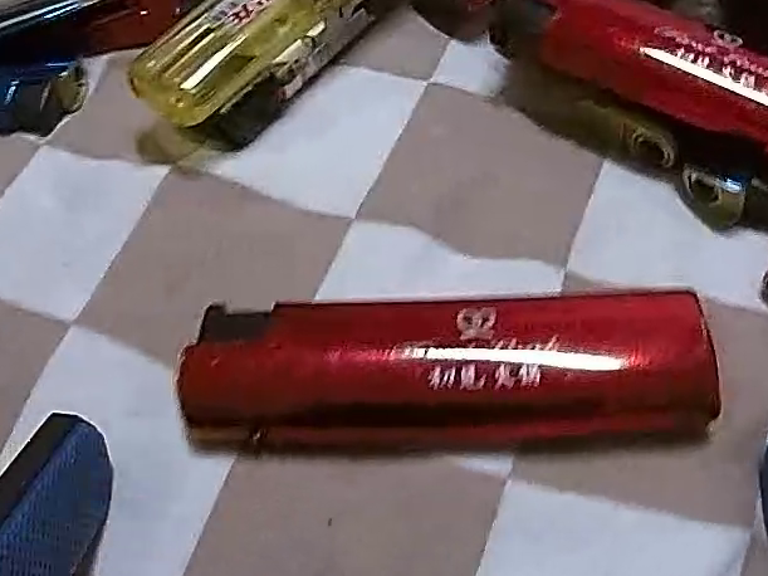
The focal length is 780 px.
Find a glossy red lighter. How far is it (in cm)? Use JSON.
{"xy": [435, 375], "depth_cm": 10.9}
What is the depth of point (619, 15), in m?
0.141
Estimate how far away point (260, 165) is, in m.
0.149
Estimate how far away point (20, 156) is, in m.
0.156
